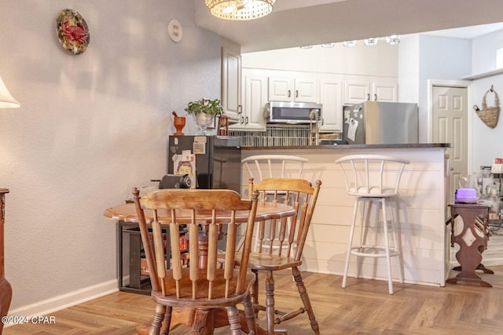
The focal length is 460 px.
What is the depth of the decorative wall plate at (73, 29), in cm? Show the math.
Edge pixels: (73, 9), (73, 54)
Real size ~ 28.7 cm
Size in the image = 54 - 9 = 45 px
Distance = focal length * real size / size in the image = 460 * 28.7 / 45 = 293.4 cm
